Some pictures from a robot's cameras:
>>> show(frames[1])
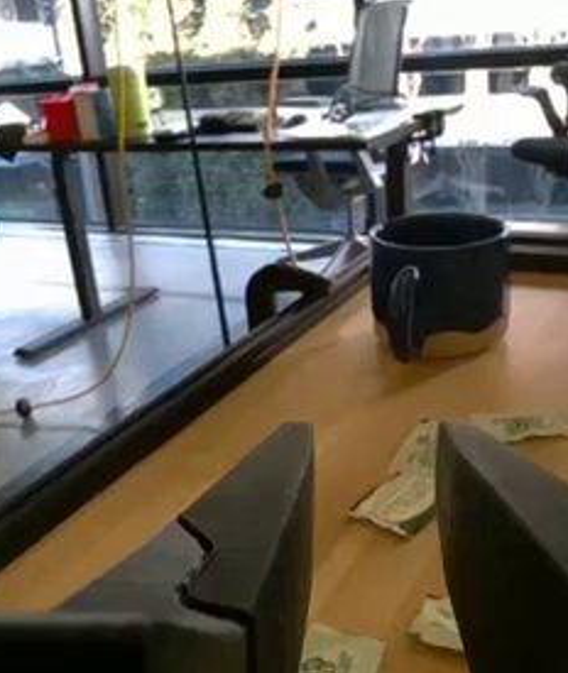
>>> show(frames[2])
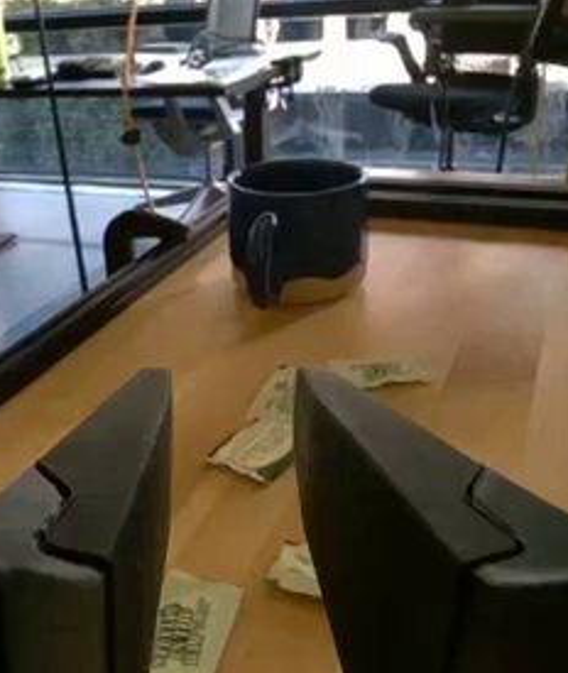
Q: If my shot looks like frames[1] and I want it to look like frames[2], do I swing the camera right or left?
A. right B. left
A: A
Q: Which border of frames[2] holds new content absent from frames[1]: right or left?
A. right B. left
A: A
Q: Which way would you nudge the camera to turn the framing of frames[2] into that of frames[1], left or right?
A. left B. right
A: A
